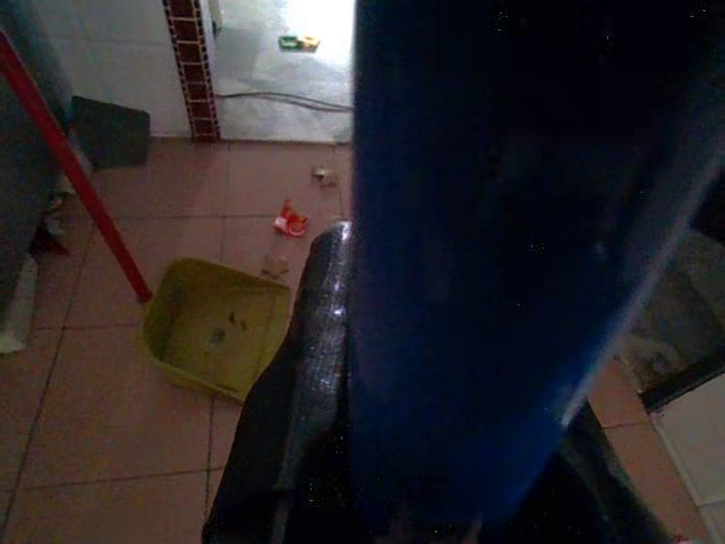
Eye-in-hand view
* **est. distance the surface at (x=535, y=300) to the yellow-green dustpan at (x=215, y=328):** 0.92 metres
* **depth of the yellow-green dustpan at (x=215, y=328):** 0.90 metres
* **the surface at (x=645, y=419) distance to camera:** 0.94 metres
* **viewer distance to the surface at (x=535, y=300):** 0.05 metres
